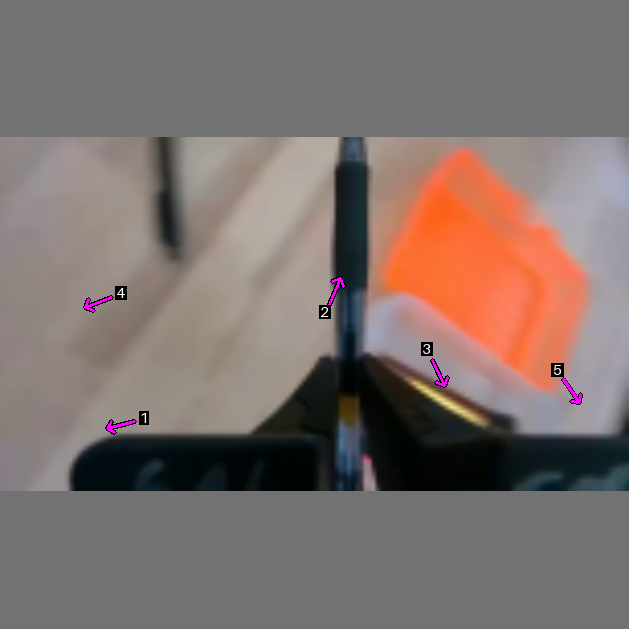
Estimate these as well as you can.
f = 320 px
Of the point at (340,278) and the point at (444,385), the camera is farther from the point at (444,385).
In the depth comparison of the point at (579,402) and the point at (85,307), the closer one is the point at (85,307).
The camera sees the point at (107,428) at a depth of 17.9 cm.
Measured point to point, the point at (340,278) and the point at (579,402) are 43.2 cm apart.
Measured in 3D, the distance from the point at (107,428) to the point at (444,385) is 25.5 cm.
